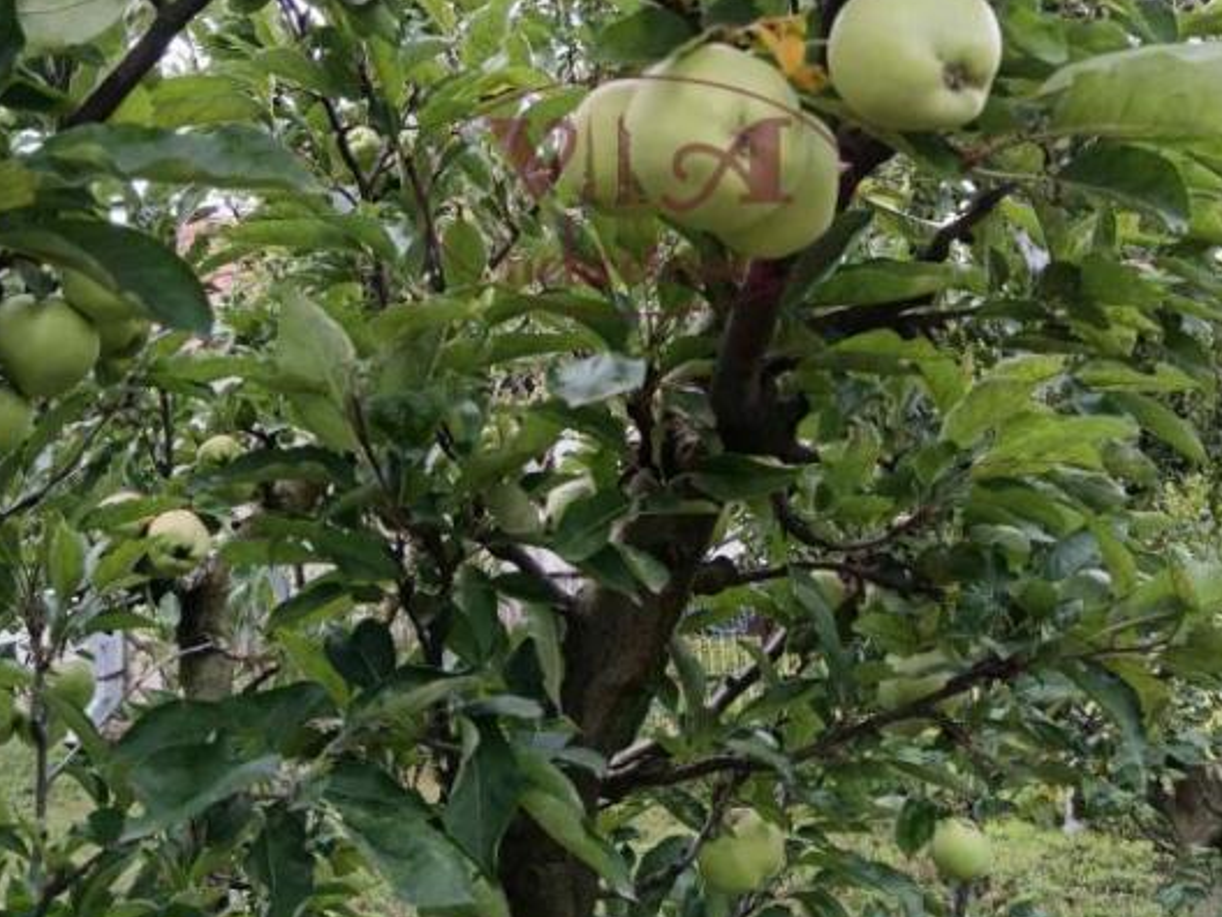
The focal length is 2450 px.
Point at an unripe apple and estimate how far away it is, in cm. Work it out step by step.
Position in the image: (723, 144)
Opposite edges: (653, 68), (792, 228)
Span in pixels = √((792 − 653)² + (228 − 68)²) = 212 px
True span ≈ 7.2 cm
Depth = focal length × true span / span in pixels = 2450 × 7.2 / 212 = 83.2 cm
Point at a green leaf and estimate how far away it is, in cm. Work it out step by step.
Position in the image: (179, 158)
Opposite edges: (38, 149), (308, 170)
Span in pixels = √((308 − 38)² + (170 − 149)²) = 271 px
True span ≈ 9.4 cm
Depth = focal length × true span / span in pixels = 2450 × 9.4 / 271 = 85.0 cm
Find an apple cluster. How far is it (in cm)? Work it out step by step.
Position in the image: (762, 123)
Opposite edges: (568, 197), (998, 31)
Span in pixels = √((998 − 568)² + (197 − 31)²) = 461 px
True span ≈ 15.7 cm
Depth = focal length × true span / span in pixels = 2450 × 15.7 / 461 = 83.4 cm
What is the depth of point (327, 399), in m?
1.002
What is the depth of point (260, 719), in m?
0.986
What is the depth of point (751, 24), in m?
0.843
